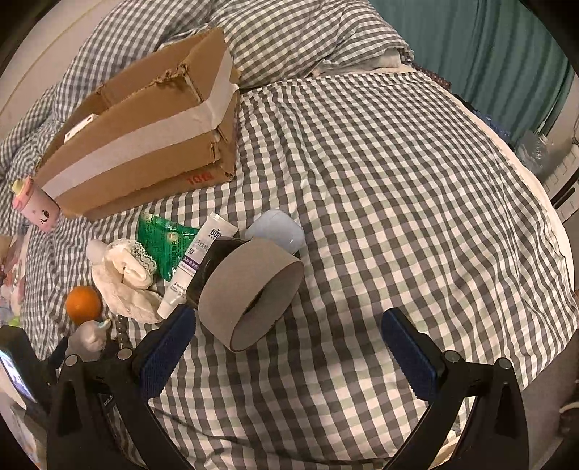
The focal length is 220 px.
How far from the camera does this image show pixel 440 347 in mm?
130

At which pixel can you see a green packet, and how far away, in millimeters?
[163,242], 189 millimeters

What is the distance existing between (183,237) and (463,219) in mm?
289

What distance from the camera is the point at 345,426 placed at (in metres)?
0.12

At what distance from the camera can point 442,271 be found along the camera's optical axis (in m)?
0.16

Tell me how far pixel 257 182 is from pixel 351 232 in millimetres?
112

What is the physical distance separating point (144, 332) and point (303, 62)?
1.500 ft

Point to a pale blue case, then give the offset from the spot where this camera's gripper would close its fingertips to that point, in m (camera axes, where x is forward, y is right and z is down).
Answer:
(277, 231), offset (0.061, -0.012, -0.045)

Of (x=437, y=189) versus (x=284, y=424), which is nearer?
(x=284, y=424)

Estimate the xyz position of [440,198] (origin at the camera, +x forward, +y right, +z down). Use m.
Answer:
(0.197, 0.163, -0.047)

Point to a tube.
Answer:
[197, 264]

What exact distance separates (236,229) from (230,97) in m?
0.16

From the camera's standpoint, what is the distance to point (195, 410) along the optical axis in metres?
0.14

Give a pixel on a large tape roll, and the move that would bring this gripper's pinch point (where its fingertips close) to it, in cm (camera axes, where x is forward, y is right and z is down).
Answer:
[250, 289], offset (-1.3, -2.2, -1.1)

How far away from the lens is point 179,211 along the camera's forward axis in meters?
0.23

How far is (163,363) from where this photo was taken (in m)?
0.07

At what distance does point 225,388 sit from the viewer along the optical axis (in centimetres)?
14.5

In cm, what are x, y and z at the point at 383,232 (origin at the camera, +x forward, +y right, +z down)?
(18.8, 8.4, -0.9)

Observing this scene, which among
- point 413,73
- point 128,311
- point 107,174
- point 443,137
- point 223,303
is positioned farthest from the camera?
point 413,73

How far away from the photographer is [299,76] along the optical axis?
324 millimetres

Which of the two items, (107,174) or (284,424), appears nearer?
(284,424)
